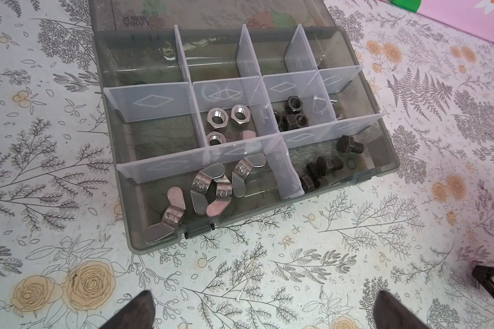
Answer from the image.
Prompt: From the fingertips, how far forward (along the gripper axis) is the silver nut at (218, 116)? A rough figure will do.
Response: Roughly 21 centimeters

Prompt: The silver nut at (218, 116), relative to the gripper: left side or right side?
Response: Left

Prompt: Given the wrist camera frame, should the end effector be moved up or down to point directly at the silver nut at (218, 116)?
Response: Up

